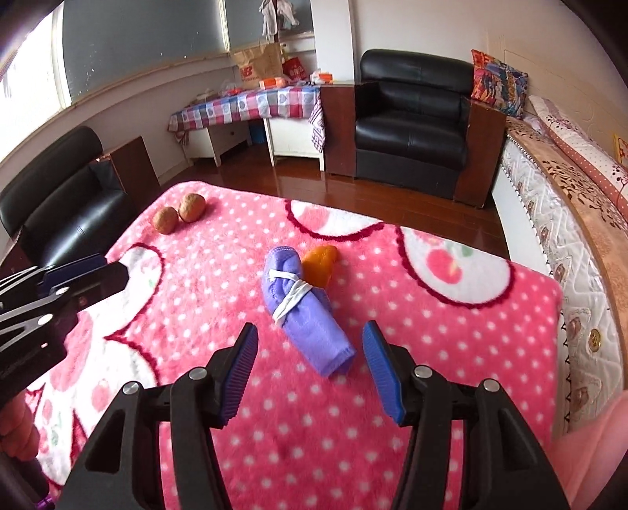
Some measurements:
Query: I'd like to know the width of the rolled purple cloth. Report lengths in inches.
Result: It measures about 1.4 in.
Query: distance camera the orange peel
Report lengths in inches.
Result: 7.5 in or so.
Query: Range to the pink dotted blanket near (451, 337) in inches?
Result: Its depth is about 5.8 in.
